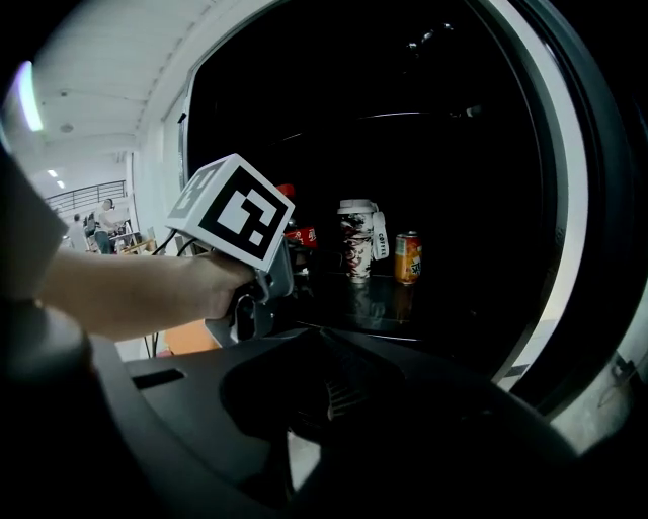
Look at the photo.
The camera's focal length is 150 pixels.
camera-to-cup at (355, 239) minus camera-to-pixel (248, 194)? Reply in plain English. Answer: Close to 22.4 cm.
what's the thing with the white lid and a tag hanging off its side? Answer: it's a patterned cup with a lid, like a travel cup.
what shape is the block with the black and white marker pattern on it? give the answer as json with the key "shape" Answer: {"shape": "cube"}
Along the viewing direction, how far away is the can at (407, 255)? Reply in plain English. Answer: Close to 30.0 cm.
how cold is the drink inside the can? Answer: can't tell from a photo
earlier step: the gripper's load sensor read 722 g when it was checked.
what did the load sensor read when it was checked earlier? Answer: the load sensor read 722 g.
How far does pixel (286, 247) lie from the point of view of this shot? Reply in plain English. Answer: The camera is 13.1 cm from pixel (286, 247).
